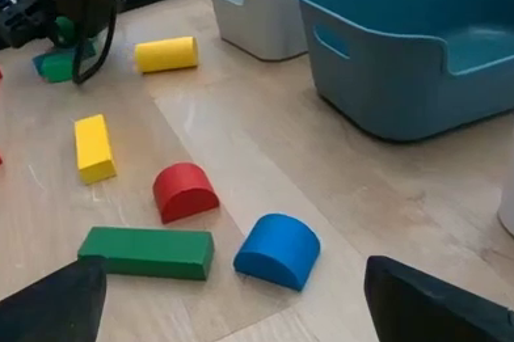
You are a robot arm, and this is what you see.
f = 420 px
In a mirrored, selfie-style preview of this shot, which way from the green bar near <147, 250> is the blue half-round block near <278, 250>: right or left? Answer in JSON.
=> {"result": "left"}
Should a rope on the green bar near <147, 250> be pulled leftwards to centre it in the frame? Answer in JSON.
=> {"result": "no"}
